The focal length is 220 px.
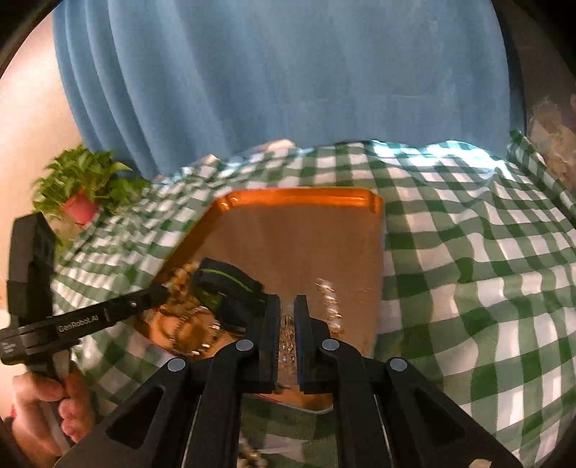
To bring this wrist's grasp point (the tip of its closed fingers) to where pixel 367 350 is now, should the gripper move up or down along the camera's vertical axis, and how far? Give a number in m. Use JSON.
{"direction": "down", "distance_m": 0.035}

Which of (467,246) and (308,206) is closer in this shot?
(467,246)

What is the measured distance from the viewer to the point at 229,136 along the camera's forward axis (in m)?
0.450

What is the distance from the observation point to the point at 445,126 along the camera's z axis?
0.279 metres

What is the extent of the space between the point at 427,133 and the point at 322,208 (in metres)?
0.255

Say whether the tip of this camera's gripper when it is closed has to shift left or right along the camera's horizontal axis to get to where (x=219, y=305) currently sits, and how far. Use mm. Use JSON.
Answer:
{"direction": "left", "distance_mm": 60}

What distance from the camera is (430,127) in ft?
0.956

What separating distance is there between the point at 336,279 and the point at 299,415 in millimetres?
122

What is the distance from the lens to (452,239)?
18.0cm

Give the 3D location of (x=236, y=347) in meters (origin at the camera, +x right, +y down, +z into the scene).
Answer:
(-0.019, 0.039, 0.076)

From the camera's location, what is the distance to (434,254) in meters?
0.180

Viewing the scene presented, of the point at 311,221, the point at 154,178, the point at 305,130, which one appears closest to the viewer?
the point at 311,221

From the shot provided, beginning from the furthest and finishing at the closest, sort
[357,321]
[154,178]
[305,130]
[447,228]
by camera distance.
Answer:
[154,178] > [305,130] > [447,228] > [357,321]

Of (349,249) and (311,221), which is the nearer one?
(349,249)

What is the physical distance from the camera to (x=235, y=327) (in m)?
0.170

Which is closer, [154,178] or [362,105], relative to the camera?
[362,105]

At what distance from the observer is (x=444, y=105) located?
0.251 metres

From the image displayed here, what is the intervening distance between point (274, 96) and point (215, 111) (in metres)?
0.132

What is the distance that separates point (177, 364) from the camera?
0.064 m

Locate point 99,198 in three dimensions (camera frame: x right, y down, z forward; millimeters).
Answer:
(-590, -146, 502)

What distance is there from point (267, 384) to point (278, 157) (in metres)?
0.469

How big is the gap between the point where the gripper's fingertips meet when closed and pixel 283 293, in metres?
0.073

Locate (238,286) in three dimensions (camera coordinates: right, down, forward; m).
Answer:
(-0.034, 0.028, 0.149)

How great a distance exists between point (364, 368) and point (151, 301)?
6.96 inches

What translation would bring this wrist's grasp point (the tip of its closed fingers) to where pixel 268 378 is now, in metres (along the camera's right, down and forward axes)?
(-0.007, 0.009, -0.064)

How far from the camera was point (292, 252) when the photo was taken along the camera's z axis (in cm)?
23.9

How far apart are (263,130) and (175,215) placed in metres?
0.276
